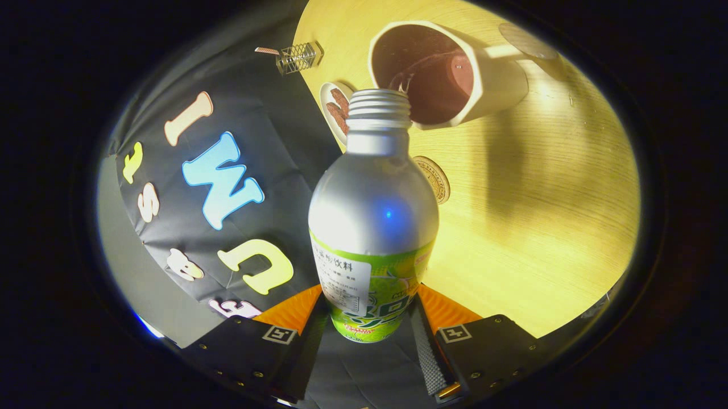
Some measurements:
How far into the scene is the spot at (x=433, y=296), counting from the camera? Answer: 117 mm
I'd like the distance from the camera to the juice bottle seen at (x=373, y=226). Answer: 69 mm
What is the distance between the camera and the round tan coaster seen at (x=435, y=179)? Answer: 301 mm
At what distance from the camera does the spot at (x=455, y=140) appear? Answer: 215 mm
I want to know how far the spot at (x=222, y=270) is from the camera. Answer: 660 mm
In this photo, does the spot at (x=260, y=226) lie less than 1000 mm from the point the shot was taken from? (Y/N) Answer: Y
